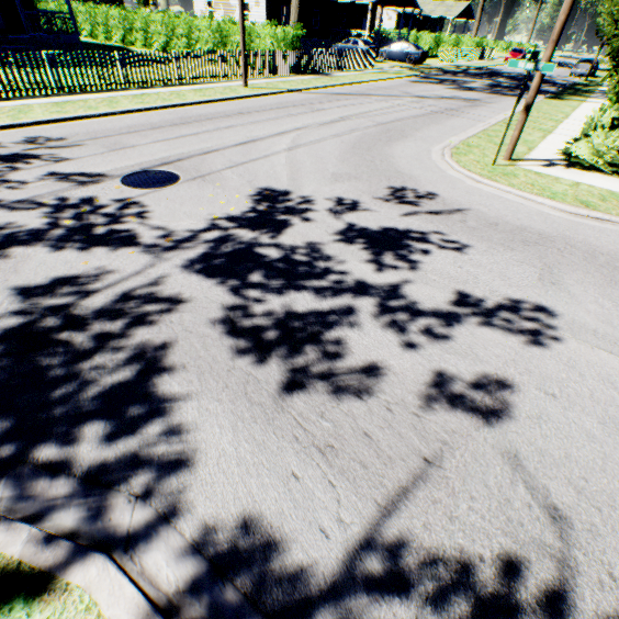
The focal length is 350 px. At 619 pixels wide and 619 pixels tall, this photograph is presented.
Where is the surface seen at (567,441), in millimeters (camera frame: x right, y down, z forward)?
(2309, 1175, 3165)

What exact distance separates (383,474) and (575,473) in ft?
5.29

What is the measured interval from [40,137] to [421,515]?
11.3 metres

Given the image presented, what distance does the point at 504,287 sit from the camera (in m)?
4.95

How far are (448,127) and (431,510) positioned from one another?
1354 cm

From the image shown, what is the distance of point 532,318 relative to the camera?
4.44 m

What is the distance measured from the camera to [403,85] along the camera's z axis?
68.2 ft

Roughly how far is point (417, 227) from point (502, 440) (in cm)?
401

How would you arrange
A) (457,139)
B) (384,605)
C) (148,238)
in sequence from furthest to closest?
1. (457,139)
2. (148,238)
3. (384,605)

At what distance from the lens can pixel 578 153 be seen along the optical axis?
9.24 meters

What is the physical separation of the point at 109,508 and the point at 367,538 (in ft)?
5.97

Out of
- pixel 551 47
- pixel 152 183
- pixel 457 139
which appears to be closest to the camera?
pixel 152 183

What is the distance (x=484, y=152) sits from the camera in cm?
998

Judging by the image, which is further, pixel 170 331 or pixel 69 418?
pixel 170 331

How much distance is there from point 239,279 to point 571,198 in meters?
7.57

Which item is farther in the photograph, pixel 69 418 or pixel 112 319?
pixel 112 319

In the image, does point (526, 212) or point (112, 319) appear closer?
point (112, 319)

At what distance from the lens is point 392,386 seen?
3.51m

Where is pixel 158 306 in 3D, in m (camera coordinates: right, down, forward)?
(-1.78, -0.04, 4.17)

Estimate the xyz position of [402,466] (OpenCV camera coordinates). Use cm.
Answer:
(76, 128, 292)

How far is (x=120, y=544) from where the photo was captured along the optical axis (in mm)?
2389

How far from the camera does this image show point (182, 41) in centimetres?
2340

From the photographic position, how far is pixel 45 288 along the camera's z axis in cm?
429
